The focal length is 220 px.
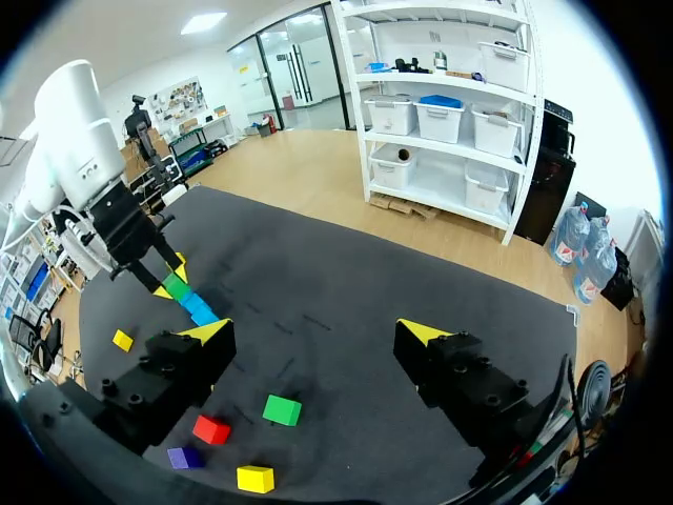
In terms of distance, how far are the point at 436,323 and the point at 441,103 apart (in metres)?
1.252

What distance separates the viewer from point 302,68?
9.007ft

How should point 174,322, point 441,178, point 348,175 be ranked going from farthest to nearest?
point 348,175 → point 441,178 → point 174,322

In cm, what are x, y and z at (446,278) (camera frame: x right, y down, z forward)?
(18.2, 4.9, 29.0)

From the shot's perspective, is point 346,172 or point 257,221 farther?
point 346,172

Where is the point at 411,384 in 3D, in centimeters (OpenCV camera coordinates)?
(10.1, 15.8, 20.0)

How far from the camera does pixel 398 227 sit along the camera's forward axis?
1.413 m

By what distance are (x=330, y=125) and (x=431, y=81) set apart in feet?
8.779

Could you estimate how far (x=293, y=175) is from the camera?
2.269m

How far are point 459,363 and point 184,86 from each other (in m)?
4.501

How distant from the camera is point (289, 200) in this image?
75.83 inches

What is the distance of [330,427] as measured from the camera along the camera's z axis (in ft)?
0.597

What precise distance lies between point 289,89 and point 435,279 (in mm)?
4054

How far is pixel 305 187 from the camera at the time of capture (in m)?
2.035

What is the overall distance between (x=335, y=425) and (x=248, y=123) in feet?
15.913

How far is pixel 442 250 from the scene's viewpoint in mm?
1191

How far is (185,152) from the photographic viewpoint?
300.2 cm

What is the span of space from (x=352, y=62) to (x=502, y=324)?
1456 mm

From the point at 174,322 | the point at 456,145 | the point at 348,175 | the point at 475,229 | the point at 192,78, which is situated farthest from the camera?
the point at 192,78

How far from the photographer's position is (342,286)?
1.052ft

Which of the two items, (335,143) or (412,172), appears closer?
(412,172)

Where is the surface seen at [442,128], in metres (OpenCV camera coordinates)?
(0.667, -0.649, 0.986)
